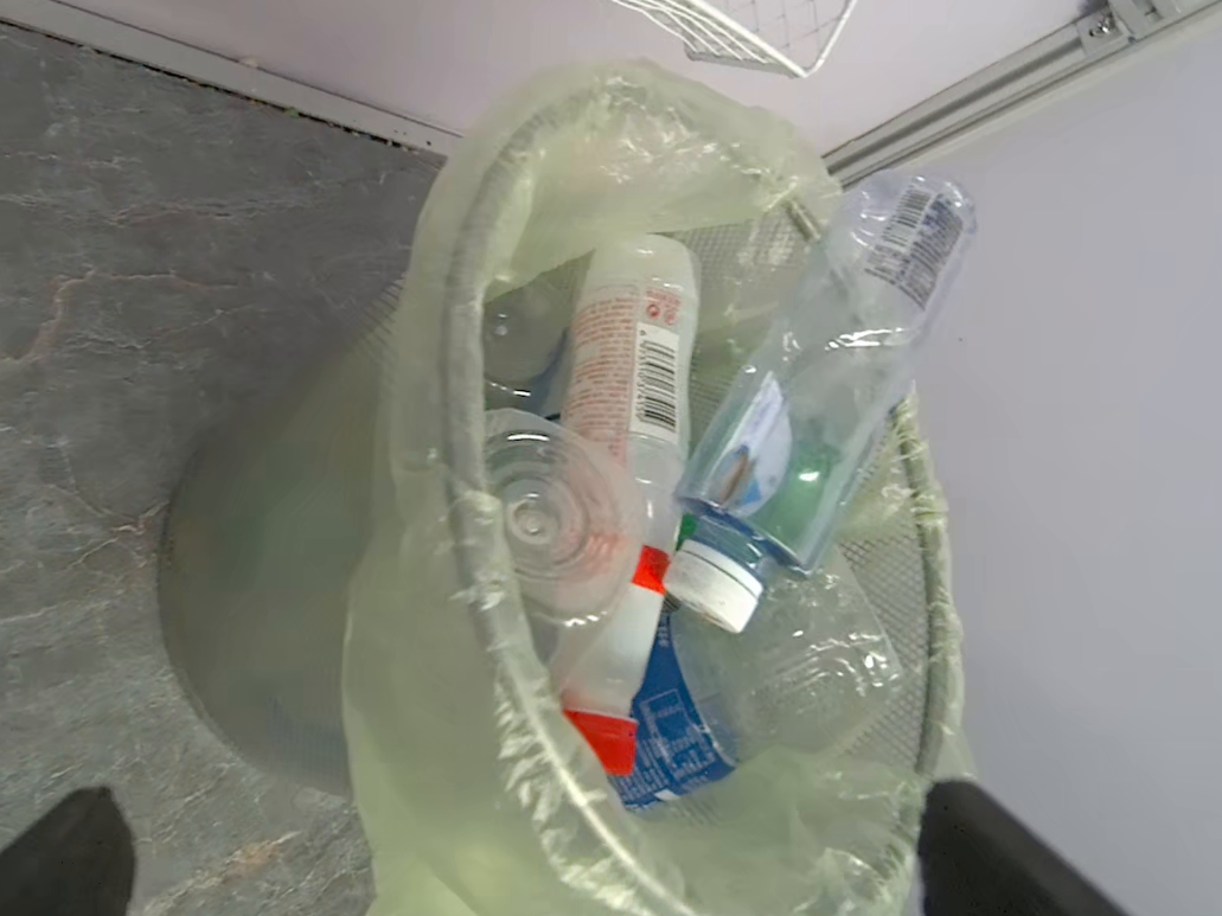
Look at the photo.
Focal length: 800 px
**Question:** How far away does the blue-labelled bottle sit from the point where this was shot, in cm?
**Answer:** 30.7

**Question:** What's the as-the-crow-flies distance from the blue-labelled bottle at pixel <797, 430> to the white cap at pixel <710, 583>, in cm?
**Answer:** 6.6

**Question:** How long is the blue-labelled bottle, in cm?
**Answer:** 18.2

